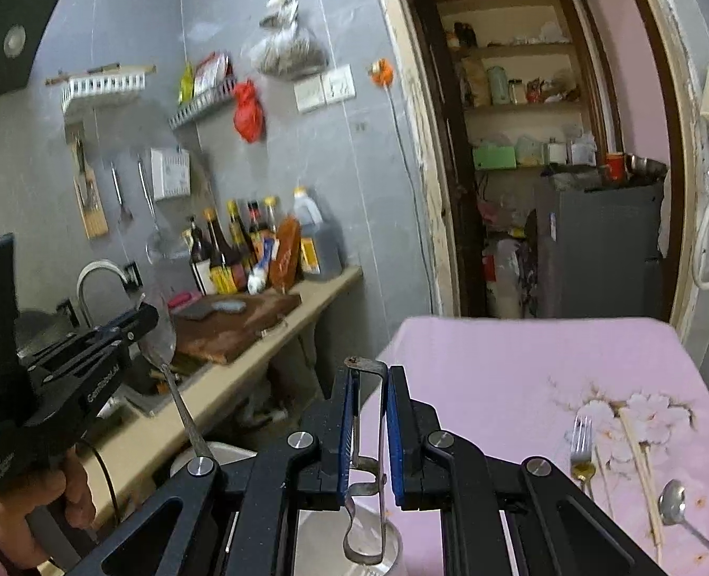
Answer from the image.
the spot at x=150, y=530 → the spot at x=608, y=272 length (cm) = 128.8
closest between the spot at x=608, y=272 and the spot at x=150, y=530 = spot at x=150, y=530
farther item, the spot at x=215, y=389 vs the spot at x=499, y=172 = spot at x=499, y=172
